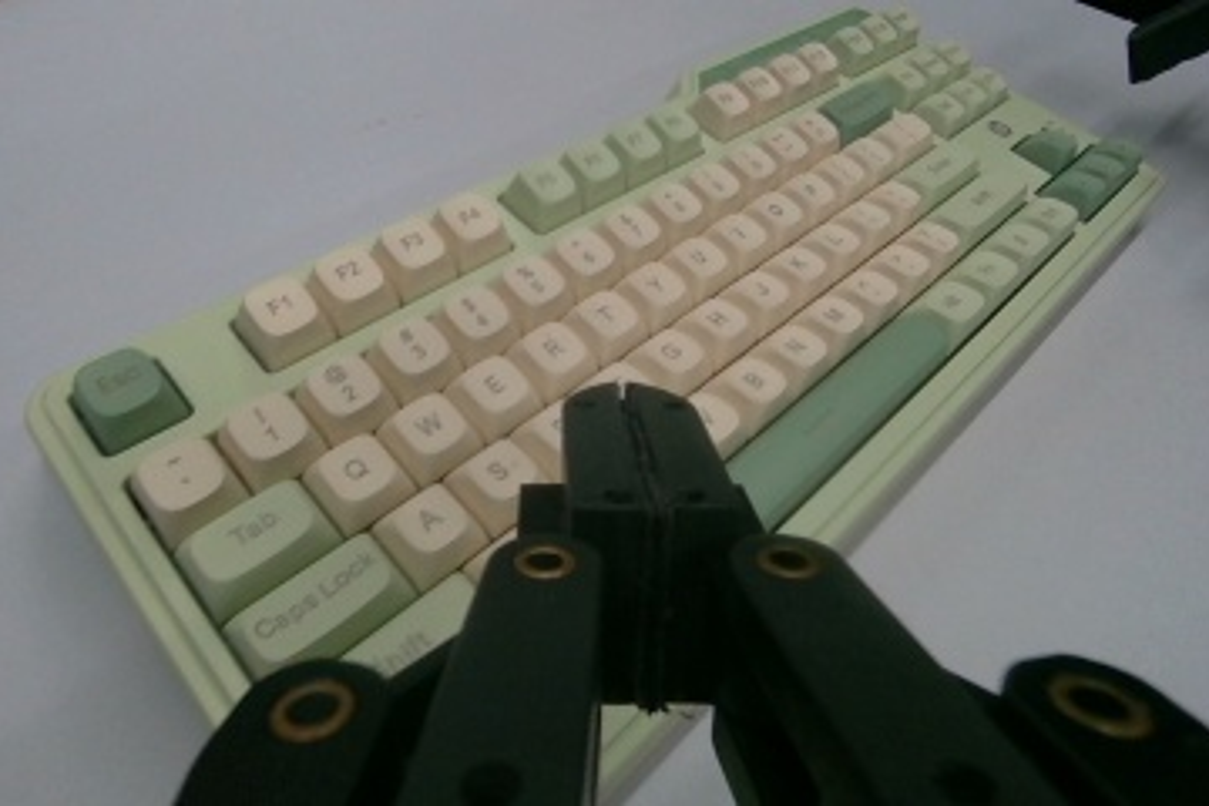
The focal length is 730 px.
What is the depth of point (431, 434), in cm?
16.1
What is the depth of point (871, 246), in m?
0.227
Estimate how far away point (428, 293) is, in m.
0.192
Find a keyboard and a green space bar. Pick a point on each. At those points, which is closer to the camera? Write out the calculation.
Keyboard: at (804, 253), depth: about 21.5 cm
Green space bar: at (787, 461), depth: about 17.0 cm
Comparison: 17.0 < 21.5
Answer: green space bar
